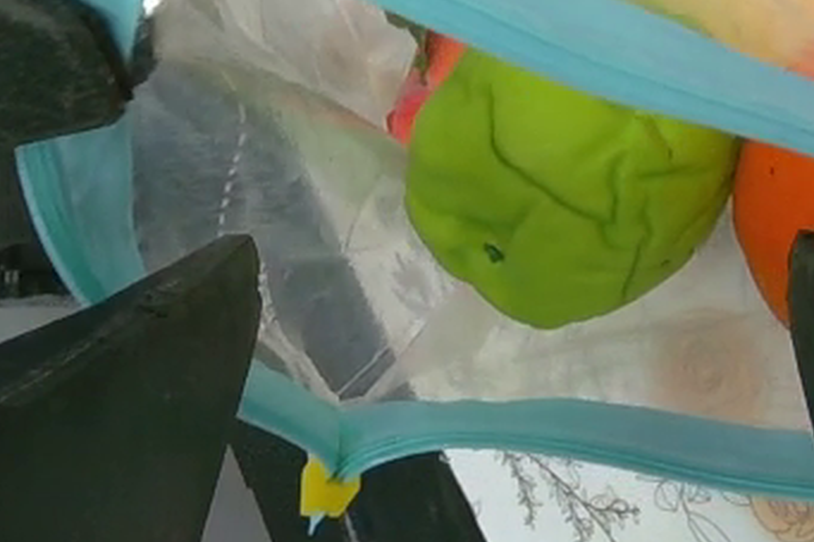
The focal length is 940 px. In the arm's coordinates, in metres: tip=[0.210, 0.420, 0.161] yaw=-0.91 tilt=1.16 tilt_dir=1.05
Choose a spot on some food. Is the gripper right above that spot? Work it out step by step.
Food: at (564, 201)
Spot straight below the gripper: (657, 262)
Gap right in the picture ≈ -0.009 m
Gap up in the picture ≈ 0.011 m
Picture right, in the arm's axes = (cos(yaw), sin(yaw)) = (cos(-0.91), sin(-0.91)) = (0.614, -0.790)
Picture up, in the arm's axes = (-sin(yaw), cos(yaw)) = (0.790, 0.614)
Move = gap right × picture right + gap up × picture up = -0.009 × (0.614, -0.790) + 0.011 × (0.790, 0.614) = (0.003, 0.014) m
New position = tip + move = (0.210, 0.420) + (0.003, 0.014) = (0.213, 0.434) m
Length of the move = √(0.003² + 0.014²) = 0.014 m
Lined up (within 0.02 m)? 0.014 < 0.02, so yes
